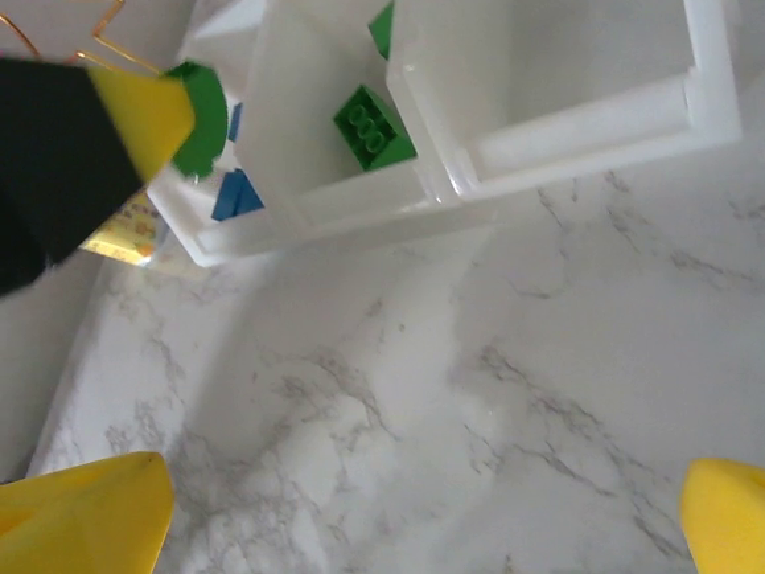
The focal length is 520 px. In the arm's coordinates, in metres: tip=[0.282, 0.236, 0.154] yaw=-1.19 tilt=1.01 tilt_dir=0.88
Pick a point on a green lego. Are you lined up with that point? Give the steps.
Green lego: pixel (374, 132)
Where the gripper would land if lowered straight down: (652, 493)
Gap right in the picture ~ -0.120 m
Gap up in the picture ~ 0.204 m
Picture right, in the arm's axes = (cos(yaw), sin(yaw)) = (cos(-1.19), sin(-1.19)) = (0.372, -0.928)
Picture up, in the arm's axes = (-sin(yaw), cos(yaw)) = (0.928, 0.372)
Move = gap right * picture right + gap up * picture up = -0.120 * (0.372, -0.928) + 0.204 * (0.928, 0.372) = (0.145, 0.187) m
Goal = tip + move = (0.282, 0.236) + (0.145, 0.187) = (0.427, 0.423) m
Length of the move = sqrt(0.145**2 + 0.187**2) = 0.237 m
Lined up (within 0.02 m)? 0.237 >= 0.02, so no
